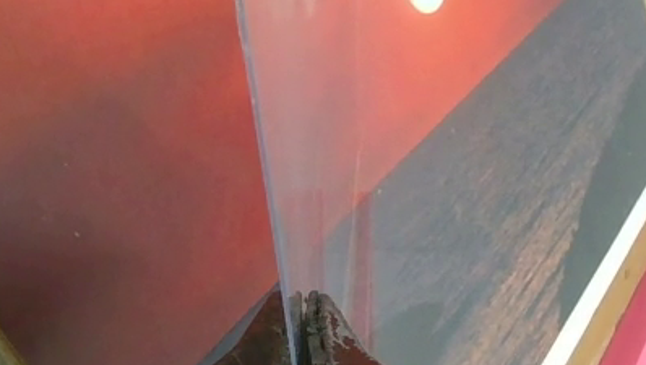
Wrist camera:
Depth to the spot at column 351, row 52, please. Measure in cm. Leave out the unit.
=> 24.2
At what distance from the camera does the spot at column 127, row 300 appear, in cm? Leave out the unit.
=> 18.4
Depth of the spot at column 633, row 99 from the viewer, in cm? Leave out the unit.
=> 41.2
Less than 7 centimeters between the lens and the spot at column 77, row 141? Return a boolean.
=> False
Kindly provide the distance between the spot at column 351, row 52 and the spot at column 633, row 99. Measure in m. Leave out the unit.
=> 0.241
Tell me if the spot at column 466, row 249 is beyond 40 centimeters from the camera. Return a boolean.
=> False
